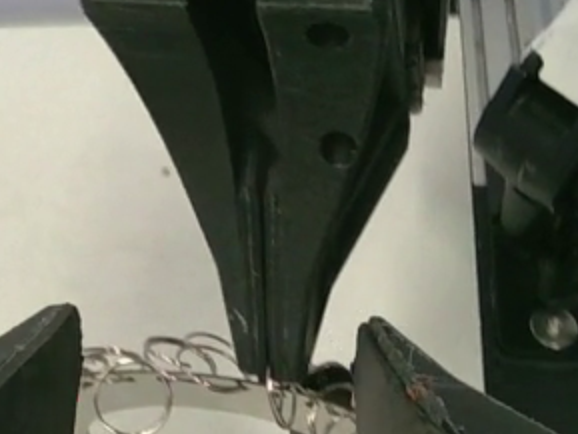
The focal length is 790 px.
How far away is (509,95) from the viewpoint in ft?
1.546

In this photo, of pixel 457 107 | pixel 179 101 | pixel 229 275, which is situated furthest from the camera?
pixel 457 107

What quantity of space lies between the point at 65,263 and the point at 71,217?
0.044 metres

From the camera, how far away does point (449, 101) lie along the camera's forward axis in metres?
0.668

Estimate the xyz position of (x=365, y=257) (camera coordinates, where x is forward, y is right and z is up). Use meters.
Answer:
(0.578, 0.055, -0.029)

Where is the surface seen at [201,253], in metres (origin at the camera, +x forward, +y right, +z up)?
(0.589, -0.066, -0.027)

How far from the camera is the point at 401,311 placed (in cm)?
54.9

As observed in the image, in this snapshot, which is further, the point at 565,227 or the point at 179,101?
the point at 565,227

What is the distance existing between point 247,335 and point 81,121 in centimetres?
51.6

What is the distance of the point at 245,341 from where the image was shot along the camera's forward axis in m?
0.211

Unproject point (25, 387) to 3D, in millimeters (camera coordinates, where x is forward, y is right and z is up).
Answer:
(111, -38, -25)

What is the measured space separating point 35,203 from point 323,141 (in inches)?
19.94

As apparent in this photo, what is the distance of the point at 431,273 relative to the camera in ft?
1.857

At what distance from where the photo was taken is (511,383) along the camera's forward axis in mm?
512

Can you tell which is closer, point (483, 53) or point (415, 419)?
point (415, 419)

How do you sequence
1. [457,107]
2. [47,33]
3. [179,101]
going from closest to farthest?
[179,101] → [457,107] → [47,33]

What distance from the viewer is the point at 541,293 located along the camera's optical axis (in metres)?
0.539

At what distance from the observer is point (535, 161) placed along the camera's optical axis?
46.6 centimetres

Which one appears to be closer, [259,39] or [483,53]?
[259,39]

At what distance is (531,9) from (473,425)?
0.702m

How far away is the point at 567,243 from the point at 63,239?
36.9 centimetres

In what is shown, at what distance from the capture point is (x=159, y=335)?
1.796 ft

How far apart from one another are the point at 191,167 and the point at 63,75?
0.582 metres
